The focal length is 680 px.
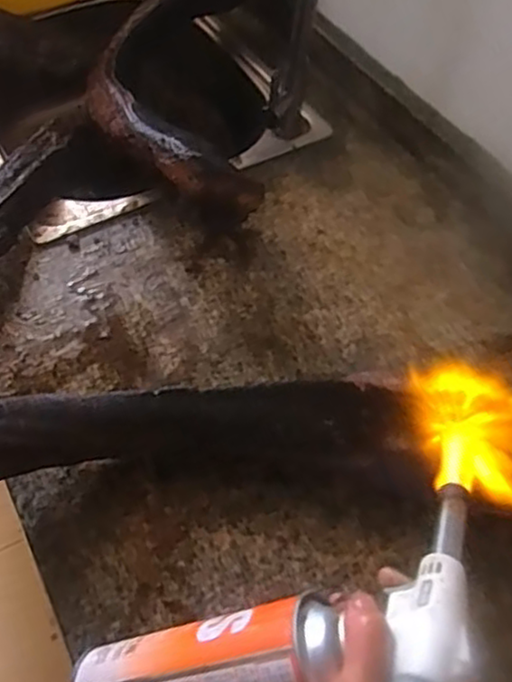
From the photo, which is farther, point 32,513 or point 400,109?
point 400,109

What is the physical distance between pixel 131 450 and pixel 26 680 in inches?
31.59

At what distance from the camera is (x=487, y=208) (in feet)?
2.62

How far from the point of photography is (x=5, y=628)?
1187 millimetres

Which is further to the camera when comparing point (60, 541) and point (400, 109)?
point (400, 109)

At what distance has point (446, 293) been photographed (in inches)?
28.99

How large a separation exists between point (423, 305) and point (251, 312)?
0.562 feet

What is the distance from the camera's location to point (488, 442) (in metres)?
0.54

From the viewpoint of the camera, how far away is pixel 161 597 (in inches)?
21.37

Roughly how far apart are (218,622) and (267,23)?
2.684 ft

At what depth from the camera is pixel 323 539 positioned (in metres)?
0.59

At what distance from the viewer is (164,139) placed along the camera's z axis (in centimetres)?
67.3

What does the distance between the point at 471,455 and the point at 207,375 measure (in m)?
0.23

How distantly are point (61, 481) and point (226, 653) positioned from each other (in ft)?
0.83

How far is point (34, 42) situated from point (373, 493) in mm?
674

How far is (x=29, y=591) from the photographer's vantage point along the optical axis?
121.6 cm

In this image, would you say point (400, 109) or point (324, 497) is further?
point (400, 109)

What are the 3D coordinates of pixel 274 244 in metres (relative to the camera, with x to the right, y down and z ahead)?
(0.015, -0.106, 0.746)

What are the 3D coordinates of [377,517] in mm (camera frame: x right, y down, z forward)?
(92, 141, 605)

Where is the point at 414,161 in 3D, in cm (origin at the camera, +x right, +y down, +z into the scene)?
(17.5, -21.2, 82.8)

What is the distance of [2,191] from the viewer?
26.13 inches
